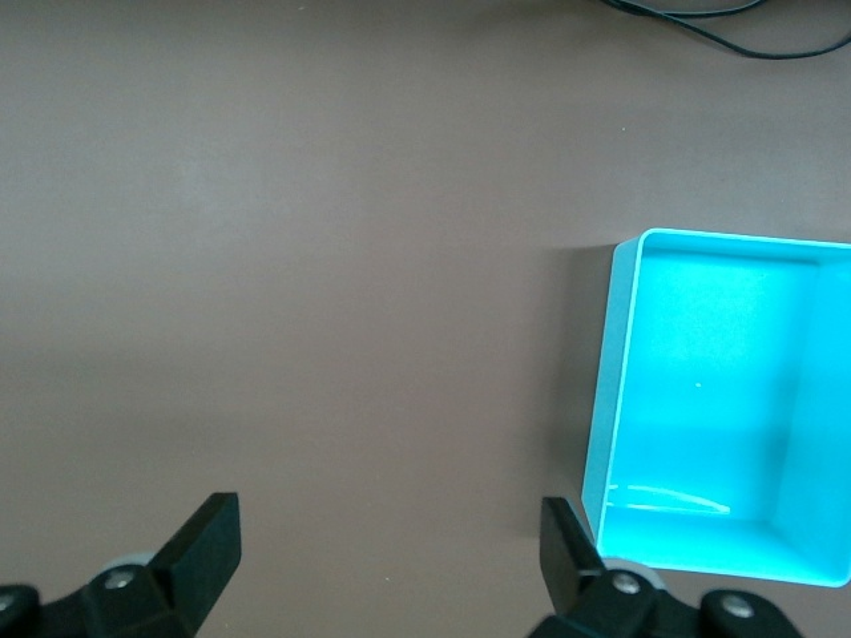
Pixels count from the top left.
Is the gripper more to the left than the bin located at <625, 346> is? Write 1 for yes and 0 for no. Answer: 1
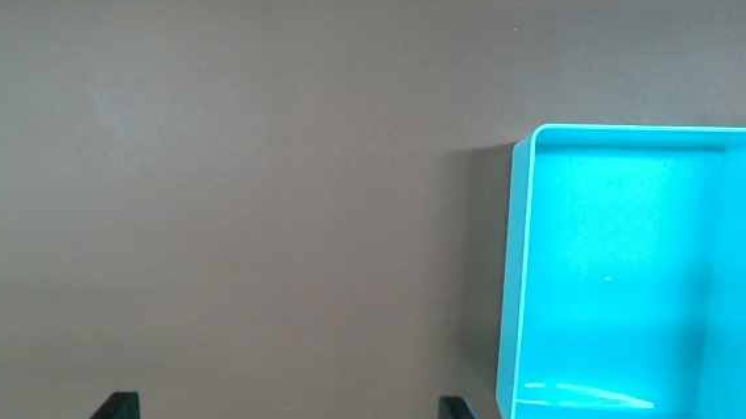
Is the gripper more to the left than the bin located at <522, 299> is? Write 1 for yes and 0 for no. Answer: 1
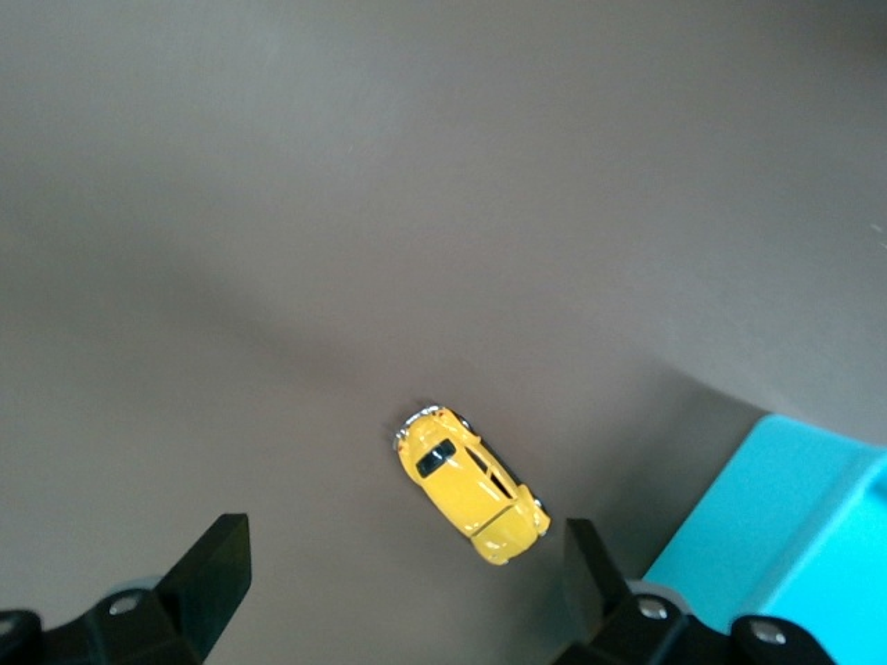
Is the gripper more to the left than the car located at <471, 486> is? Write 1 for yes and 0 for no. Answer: 1
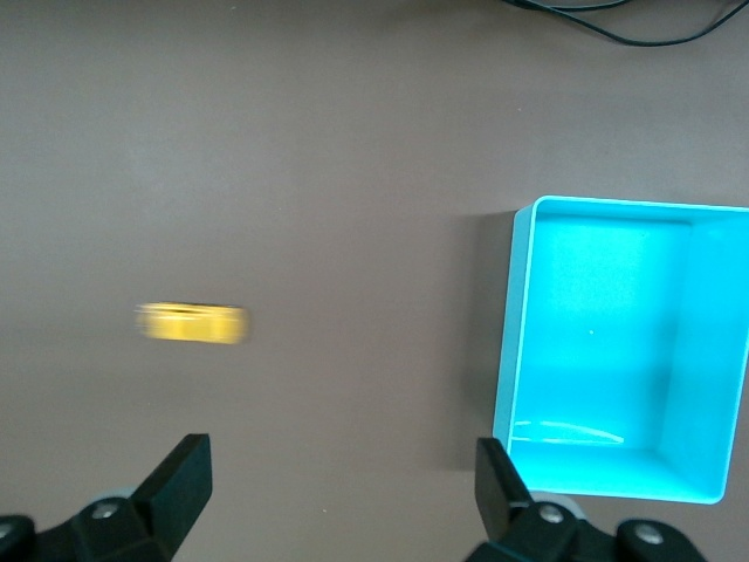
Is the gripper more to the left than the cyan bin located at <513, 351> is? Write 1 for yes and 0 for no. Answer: 1
